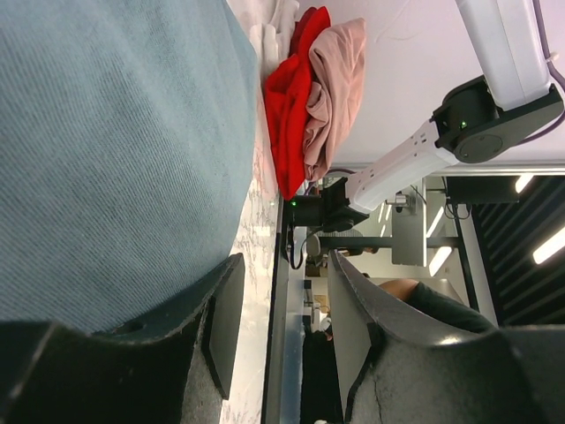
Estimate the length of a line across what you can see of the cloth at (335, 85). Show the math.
Real span ≈ 22.4 cm
Endpoints: (330, 164), (339, 25)
Span in pixels = √((339 - 330)² + (164 - 25)²) = 139 px
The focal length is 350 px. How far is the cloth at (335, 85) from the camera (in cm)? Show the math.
Distance = focal length · real span / span in pixels = 350 · 22.4 / 139 = 56.4 cm
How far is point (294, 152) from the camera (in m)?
0.535
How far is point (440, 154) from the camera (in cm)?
47.4
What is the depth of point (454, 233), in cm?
453.6
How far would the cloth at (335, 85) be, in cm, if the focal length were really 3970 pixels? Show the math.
Distance = focal length · real span / span in pixels = 3970 · 22.4 / 139 = 639.8 cm
